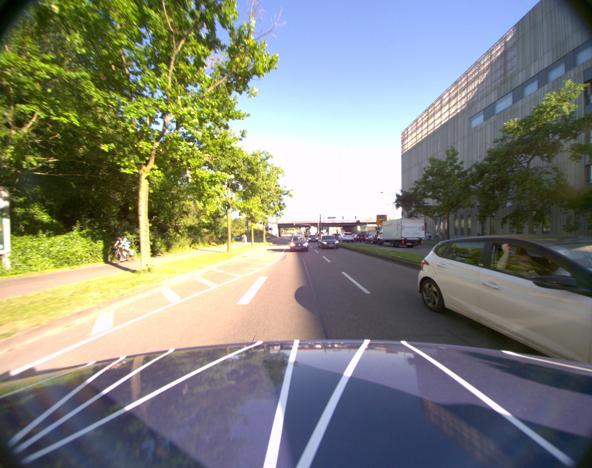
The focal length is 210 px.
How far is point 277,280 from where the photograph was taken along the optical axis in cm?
761

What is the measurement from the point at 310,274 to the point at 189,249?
1729 centimetres

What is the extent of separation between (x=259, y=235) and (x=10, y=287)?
63152mm

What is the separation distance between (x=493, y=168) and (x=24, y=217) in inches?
1277

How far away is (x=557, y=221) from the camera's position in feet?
70.8

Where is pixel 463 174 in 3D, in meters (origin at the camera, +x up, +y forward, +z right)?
(7.88, 26.55, 21.26)

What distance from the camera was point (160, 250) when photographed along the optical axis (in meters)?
15.8

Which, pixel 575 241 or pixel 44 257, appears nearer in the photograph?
pixel 44 257

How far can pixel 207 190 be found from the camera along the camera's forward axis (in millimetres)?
10360

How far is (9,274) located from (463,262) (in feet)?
52.6

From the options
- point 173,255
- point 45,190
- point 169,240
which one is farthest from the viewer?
point 169,240

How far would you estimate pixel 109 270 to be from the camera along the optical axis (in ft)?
32.3

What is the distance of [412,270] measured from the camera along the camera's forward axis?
454 cm

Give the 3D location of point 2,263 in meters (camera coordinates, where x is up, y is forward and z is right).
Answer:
(-1.18, 8.94, -12.66)

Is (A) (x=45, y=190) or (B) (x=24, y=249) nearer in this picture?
(B) (x=24, y=249)

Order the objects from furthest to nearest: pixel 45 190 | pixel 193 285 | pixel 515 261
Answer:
pixel 45 190, pixel 193 285, pixel 515 261

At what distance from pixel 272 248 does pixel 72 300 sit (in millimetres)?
20296

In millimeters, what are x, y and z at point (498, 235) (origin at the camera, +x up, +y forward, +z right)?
(165, 28001, 27059)

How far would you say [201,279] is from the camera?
8.23 m

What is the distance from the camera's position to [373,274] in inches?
326

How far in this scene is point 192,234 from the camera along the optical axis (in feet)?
87.0

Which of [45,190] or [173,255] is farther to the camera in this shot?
[173,255]

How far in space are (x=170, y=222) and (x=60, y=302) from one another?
15355mm
